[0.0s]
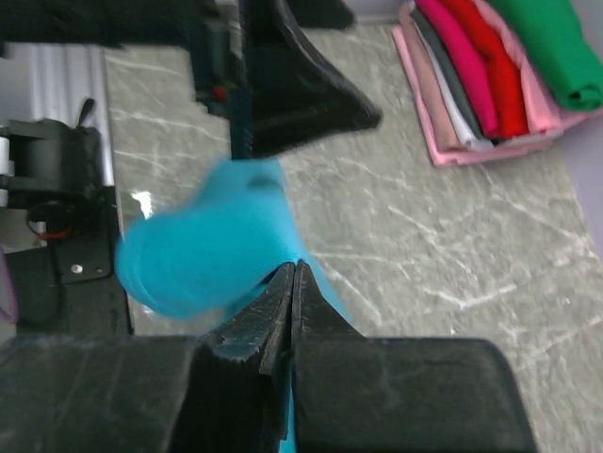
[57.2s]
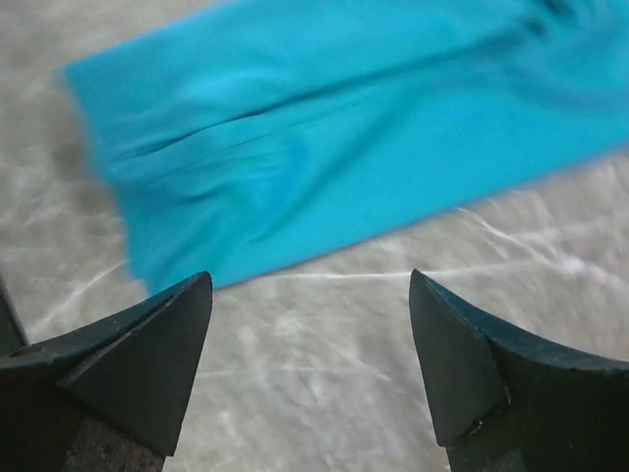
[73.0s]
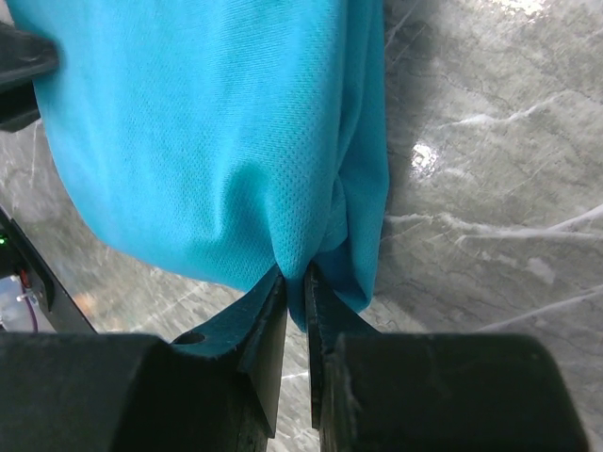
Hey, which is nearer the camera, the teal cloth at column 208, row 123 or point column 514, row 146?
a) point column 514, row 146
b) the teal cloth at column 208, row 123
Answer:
a) point column 514, row 146
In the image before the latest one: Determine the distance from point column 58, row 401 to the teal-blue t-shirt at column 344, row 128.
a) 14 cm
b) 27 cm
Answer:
b) 27 cm
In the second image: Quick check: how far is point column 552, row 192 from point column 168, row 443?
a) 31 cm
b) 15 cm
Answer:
a) 31 cm
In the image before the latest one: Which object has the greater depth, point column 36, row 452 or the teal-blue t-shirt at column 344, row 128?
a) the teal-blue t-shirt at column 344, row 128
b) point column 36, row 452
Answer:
a) the teal-blue t-shirt at column 344, row 128
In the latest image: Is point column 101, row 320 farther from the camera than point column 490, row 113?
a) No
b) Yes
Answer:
b) Yes
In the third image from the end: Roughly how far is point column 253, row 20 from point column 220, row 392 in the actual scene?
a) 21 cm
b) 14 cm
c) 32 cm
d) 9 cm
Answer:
b) 14 cm
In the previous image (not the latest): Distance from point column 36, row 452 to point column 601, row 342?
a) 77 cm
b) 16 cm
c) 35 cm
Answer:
c) 35 cm
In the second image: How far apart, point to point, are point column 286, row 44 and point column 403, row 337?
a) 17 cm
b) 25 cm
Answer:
b) 25 cm
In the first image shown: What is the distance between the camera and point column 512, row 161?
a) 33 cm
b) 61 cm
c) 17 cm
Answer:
b) 61 cm
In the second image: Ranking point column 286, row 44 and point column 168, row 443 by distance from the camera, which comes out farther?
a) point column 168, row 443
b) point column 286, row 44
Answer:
b) point column 286, row 44
